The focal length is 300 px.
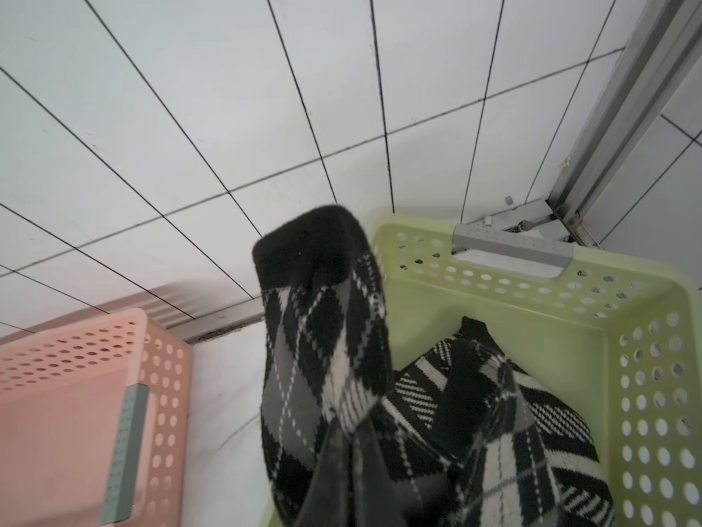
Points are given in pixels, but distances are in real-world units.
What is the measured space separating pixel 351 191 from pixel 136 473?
25.4cm

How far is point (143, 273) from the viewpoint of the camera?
277mm

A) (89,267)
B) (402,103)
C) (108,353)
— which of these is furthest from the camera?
(108,353)

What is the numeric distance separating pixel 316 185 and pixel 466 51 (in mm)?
136

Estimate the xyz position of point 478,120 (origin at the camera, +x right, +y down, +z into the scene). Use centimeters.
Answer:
(10.1, -10.6, 23.3)

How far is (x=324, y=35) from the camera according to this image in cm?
16.6

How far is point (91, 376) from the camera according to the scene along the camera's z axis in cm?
32.7

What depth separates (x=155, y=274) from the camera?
0.281 m

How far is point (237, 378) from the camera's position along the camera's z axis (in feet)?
0.977

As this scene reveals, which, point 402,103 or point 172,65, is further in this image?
point 402,103

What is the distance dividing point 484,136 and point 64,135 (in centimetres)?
29.3

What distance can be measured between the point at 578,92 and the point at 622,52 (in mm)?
32

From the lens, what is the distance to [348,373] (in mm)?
88

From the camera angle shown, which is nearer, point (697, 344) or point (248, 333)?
point (697, 344)

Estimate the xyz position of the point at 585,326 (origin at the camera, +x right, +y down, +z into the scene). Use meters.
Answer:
(0.198, 0.049, 0.249)

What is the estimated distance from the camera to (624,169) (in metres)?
0.270

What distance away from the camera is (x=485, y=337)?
0.805 feet

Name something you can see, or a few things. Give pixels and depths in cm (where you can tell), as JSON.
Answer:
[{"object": "green basket", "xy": [652, 365], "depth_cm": 19.0}, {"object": "black-and-grey argyle sock", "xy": [323, 347]}]
